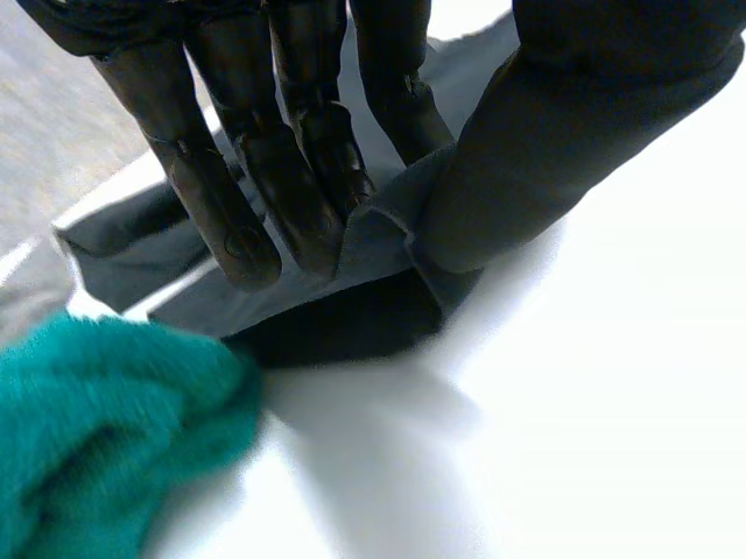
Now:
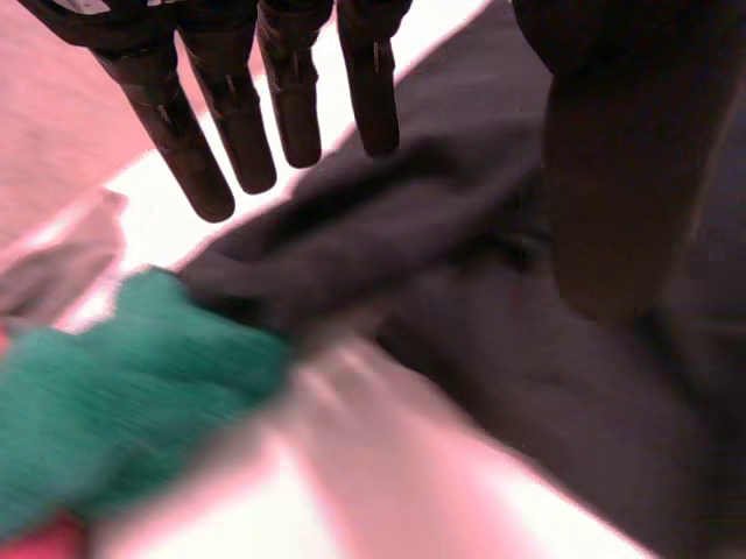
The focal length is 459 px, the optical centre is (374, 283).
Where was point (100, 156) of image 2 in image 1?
[55, 193]
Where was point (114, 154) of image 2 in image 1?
[71, 190]
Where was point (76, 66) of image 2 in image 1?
[23, 97]
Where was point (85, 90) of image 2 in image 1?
[35, 122]
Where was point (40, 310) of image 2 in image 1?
out of view
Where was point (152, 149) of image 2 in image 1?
[112, 183]
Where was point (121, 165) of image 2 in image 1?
[79, 202]
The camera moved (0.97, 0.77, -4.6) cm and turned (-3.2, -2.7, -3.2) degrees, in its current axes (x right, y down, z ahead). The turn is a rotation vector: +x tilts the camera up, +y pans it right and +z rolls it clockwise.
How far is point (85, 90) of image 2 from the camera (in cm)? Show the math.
In image 1: (35, 122)
Lens distortion: small
Without the rotation = (35, 122) rotated by (3.2, 2.7, 3.2) degrees = (70, 80)
Disparity in x = 70 - 85 = -15 px
Pixels from centre = 70 - 374 = -304 px
Depth = (focal length * move right - pixels from centre * move ahead) / disparity = (459 * 0.97 - (-304) * (-4.6)) / (-15) = (445.23 - 1398.4) / (-15) = -953.17 / (-15) = 63.5 cm
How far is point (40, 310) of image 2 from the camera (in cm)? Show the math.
In image 1: out of view, so can't triangulate
Depth: about 41.8 cm
